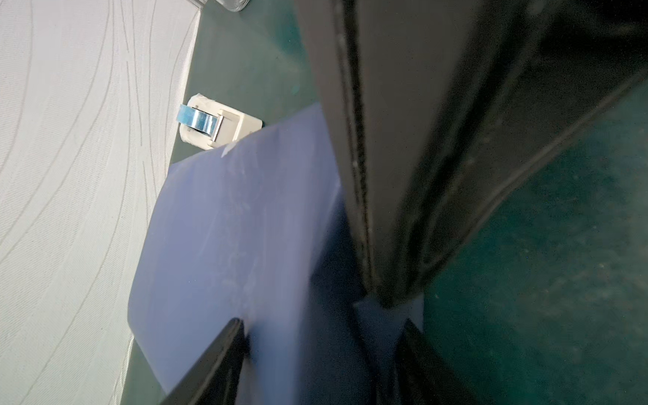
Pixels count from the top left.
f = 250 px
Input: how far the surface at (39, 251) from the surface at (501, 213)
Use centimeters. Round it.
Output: 54 cm
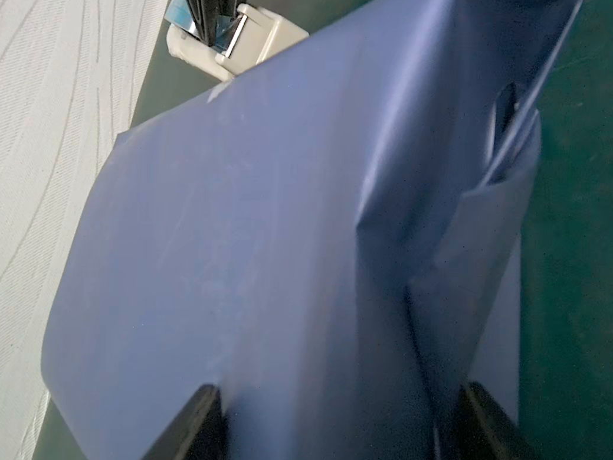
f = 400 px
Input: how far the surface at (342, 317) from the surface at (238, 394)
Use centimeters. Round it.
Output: 3 cm
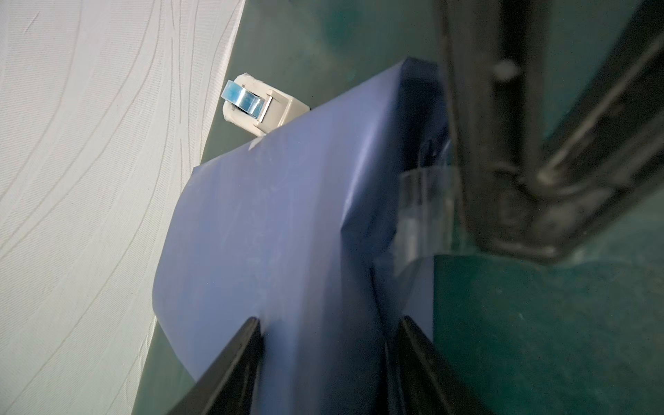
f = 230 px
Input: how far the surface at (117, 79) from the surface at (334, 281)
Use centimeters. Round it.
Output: 50 cm
